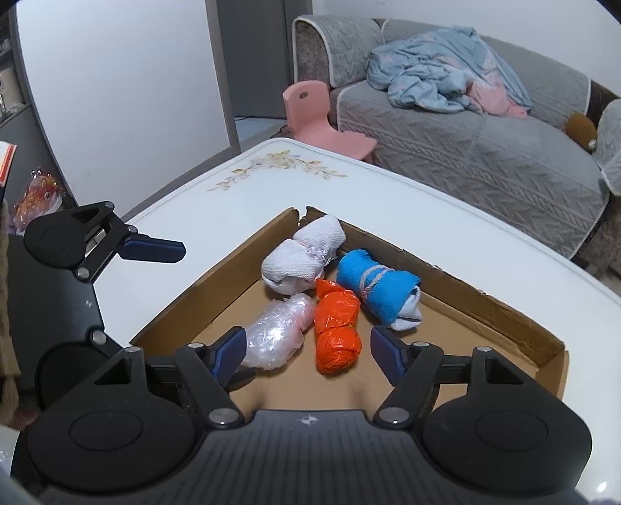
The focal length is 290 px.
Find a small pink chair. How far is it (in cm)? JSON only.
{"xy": [314, 117], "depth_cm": 106.1}
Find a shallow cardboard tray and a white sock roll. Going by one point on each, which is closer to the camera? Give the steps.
Shallow cardboard tray: pixel (485, 303), depth: about 23.0 cm
White sock roll: pixel (303, 256), depth: about 26.2 cm
Compare the depths: 23.0 < 26.2
Closer to the camera: shallow cardboard tray
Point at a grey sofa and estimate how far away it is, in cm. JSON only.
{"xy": [485, 155], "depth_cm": 82.9}
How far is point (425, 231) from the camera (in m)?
0.353
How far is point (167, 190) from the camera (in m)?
1.243
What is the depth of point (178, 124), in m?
1.122
